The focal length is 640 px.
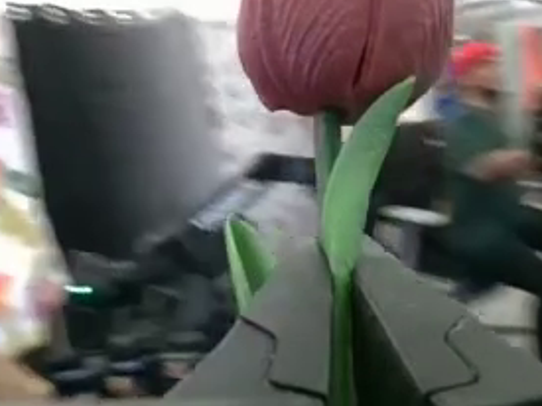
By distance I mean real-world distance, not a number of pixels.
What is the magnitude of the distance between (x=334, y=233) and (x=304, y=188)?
2.702 ft

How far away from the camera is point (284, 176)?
924mm

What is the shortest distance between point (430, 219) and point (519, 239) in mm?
372

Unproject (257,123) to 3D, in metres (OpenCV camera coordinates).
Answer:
(-0.068, -0.393, 3.096)

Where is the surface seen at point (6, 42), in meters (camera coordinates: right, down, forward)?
(-0.838, -0.510, 1.965)

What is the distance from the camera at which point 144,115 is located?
2486 mm

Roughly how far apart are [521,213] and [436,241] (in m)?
0.365

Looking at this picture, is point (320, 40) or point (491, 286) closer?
point (320, 40)

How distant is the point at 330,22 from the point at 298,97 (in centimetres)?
1.4

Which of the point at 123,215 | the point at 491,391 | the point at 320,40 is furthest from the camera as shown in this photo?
the point at 123,215

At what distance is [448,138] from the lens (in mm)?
2811

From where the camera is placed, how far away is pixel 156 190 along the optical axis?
2503mm

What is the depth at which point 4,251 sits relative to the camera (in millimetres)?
1930

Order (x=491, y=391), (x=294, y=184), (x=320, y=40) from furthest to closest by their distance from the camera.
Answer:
1. (x=294, y=184)
2. (x=320, y=40)
3. (x=491, y=391)

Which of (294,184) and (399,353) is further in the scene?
(294,184)

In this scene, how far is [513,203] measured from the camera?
2626mm

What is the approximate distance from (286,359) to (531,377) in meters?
0.024

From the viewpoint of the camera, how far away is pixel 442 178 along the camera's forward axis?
2787 mm

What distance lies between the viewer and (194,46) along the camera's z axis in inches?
109.26

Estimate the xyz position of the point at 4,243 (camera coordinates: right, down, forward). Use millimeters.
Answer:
(-814, 122, 1933)

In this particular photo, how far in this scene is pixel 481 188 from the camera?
2.664 m
